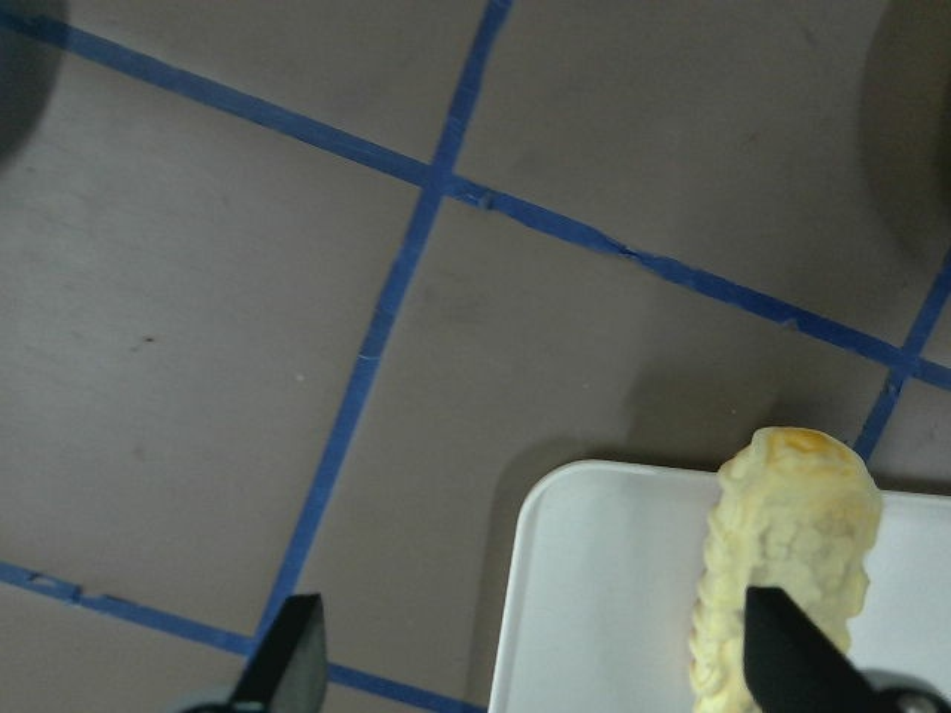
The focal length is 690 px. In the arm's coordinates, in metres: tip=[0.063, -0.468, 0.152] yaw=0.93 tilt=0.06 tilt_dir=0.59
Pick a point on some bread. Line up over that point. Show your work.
Bread: pixel (794, 519)
Where the gripper would land: (484, 436)
Offset right in the image: about 0.123 m
Offset up in the image: about -0.027 m
Image right, in the arm's axes = (cos(yaw), sin(yaw)) = (cos(0.93), sin(0.93)) = (0.598, 0.802)
Image up, in the arm's axes = (-sin(yaw), cos(yaw)) = (-0.802, 0.598)
Move = offset right * image right + offset up * image up = 0.123 * (0.598, 0.802) + (-0.027) * (-0.802, 0.598) = (0.095, 0.082) m
Goal = tip + move = (0.063, -0.468) + (0.095, 0.082) = (0.158, -0.386) m
Distance to move = sqrt(0.095^2 + 0.082^2) = 0.125 m
Lined up already (within 0.02 m)? 0.125 >= 0.02, so no
